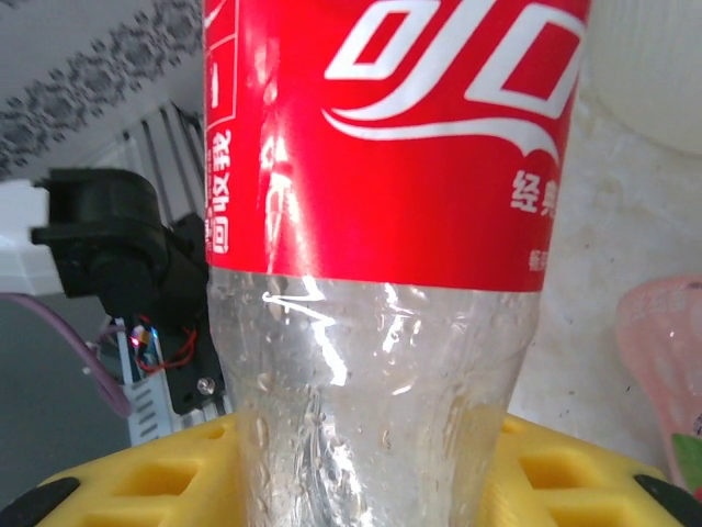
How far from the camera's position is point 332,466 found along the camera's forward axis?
2.41 inches

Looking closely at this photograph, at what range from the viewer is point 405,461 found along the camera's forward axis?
0.060 metres

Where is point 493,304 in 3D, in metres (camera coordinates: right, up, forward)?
(0.020, -0.005, 0.061)

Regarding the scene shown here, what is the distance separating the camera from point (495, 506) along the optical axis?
0.202 feet

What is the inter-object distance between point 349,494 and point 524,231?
0.146ft

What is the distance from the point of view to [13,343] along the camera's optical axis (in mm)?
455

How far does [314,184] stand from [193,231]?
1.321ft

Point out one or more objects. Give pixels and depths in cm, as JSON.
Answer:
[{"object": "bottle", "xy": [384, 220], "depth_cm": 5.5}]

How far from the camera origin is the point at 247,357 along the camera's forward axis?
67 millimetres

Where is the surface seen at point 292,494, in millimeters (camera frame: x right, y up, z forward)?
(-9, -33, 63)

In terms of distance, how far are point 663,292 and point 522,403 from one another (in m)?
0.104

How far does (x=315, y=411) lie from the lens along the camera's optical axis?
0.203 ft

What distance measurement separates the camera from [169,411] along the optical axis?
356 mm

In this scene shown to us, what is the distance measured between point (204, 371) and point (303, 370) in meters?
0.320

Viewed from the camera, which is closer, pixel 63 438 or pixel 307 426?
pixel 307 426

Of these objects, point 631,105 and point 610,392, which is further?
point 631,105

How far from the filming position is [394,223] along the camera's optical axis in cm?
5.5
